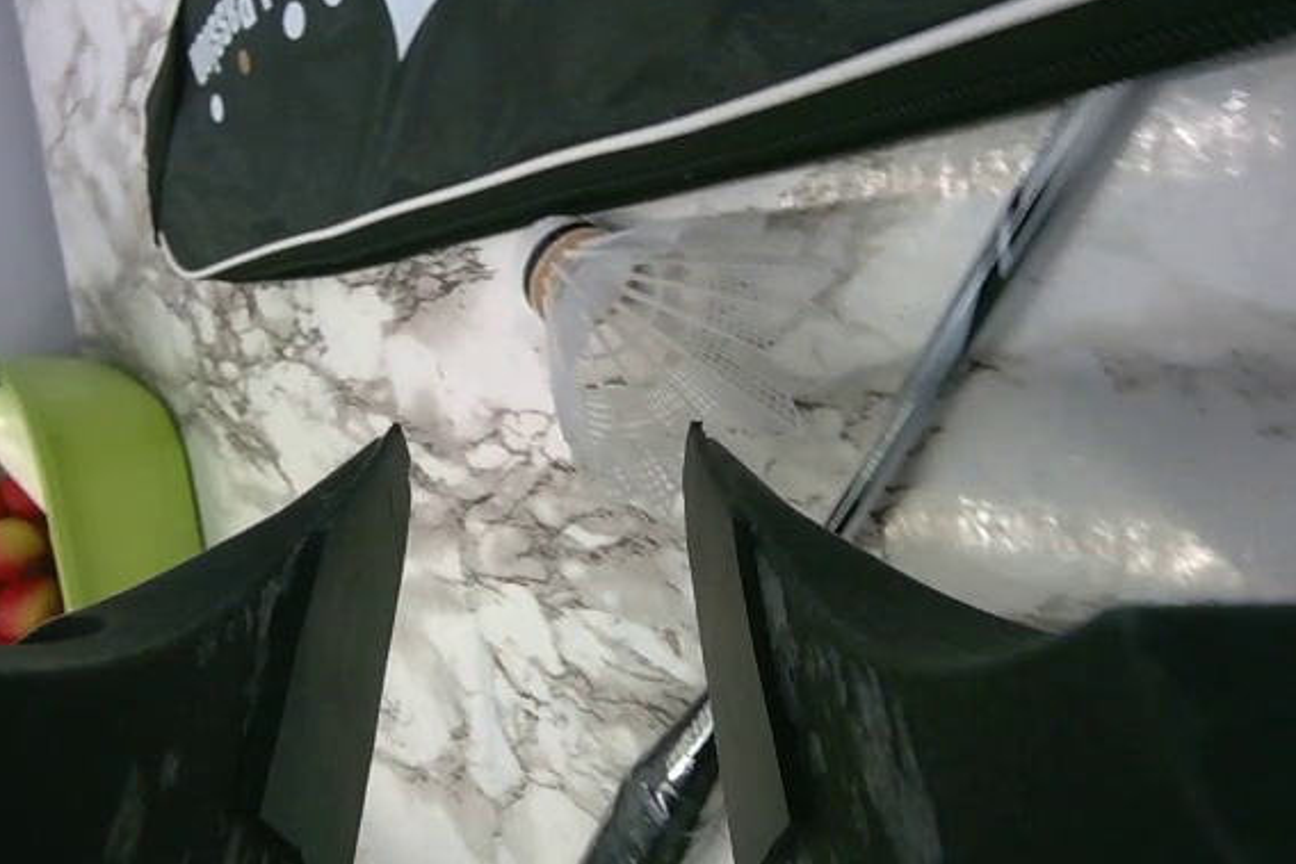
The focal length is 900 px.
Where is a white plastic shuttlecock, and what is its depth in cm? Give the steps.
Position in the image: (669, 313)
Endpoints: (672, 221), (679, 495)
Span in the image = sqrt((679 - 672)^2 + (495 - 221)^2) = 274 px
Physical span: about 6.9 cm
Depth = focal length * physical span / span in the image = 900 * 6.9 / 274 = 22.7 cm
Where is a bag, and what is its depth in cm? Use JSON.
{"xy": [480, 10], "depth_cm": 22.6}
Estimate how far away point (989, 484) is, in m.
0.166
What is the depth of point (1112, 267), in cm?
14.4
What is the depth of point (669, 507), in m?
0.231
